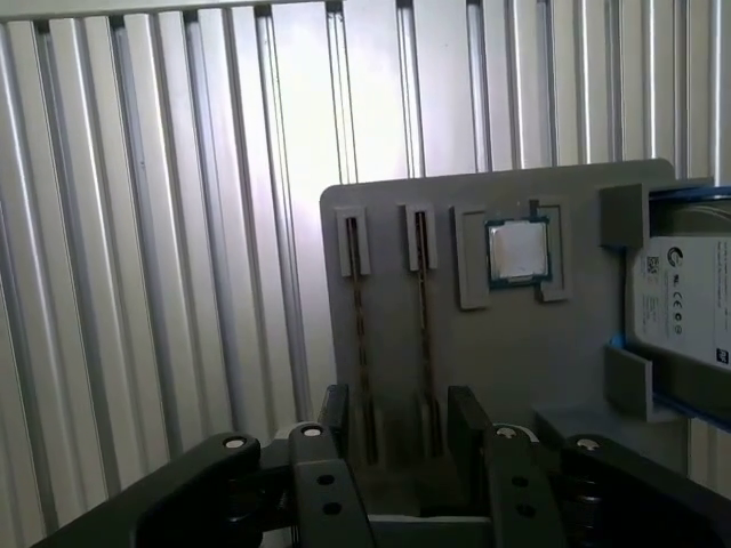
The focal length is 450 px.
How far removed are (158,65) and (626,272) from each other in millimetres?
288

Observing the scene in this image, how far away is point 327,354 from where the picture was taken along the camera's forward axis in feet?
0.876

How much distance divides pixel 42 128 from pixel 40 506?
0.224 meters

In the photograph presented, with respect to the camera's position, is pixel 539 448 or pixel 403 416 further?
pixel 403 416

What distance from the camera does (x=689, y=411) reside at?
0.220 m

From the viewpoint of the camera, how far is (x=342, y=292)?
256mm

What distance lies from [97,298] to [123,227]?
0.146 ft

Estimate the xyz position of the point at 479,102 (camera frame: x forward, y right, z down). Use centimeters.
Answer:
(25.6, 6.4, -10.1)

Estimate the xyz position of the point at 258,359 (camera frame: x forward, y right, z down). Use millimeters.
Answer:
(268, -64, 47)

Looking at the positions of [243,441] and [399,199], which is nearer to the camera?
[243,441]

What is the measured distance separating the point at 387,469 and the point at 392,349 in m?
0.074

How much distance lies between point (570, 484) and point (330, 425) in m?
0.061

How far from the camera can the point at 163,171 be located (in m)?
0.254

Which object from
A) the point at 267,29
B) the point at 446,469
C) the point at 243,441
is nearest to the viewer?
the point at 243,441

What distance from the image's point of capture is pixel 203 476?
0.091 metres

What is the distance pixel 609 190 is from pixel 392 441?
189mm

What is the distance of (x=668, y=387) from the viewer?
0.759 ft

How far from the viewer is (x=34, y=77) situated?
0.804 feet

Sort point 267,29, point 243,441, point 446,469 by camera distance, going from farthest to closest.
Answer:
point 446,469, point 267,29, point 243,441

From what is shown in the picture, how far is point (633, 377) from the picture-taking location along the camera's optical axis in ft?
0.795

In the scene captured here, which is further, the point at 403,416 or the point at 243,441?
the point at 403,416

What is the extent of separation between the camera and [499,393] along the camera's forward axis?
0.267 m

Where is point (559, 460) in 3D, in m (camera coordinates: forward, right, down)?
(0.112, 0.048, 0.045)
